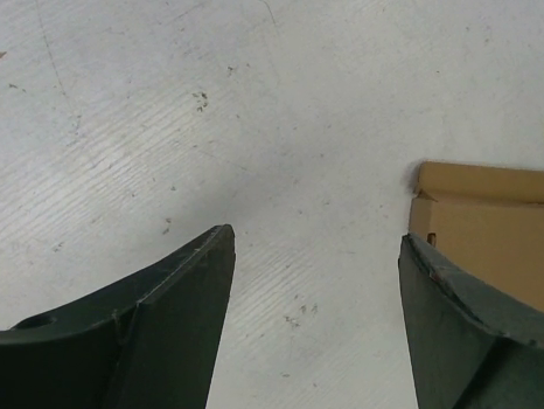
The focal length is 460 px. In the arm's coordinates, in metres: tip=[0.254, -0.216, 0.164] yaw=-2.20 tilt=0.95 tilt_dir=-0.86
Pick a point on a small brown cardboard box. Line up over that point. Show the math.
Small brown cardboard box: at (510, 226)
Spot straight below the gripper: (253, 219)
Offset right in the picture ~ 0.171 m
Offset up in the picture ~ -0.004 m
Picture right, in the arm's axes = (cos(yaw), sin(yaw)) = (cos(-2.20), sin(-2.20)) = (-0.589, -0.808)
Picture up, in the arm's axes = (-sin(yaw), cos(yaw)) = (0.808, -0.589)
Move = offset right * picture right + offset up * picture up = 0.171 * (-0.589, -0.808) + (-0.004) * (0.808, -0.589) = (-0.104, -0.136) m
Target = tip + move = (0.254, -0.216) + (-0.104, -0.136) = (0.150, -0.352) m
Length of the move = sqrt((-0.104)**2 + (-0.136)**2) = 0.171 m
Already lined up (within 0.02 m)? 0.171 >= 0.02, so no
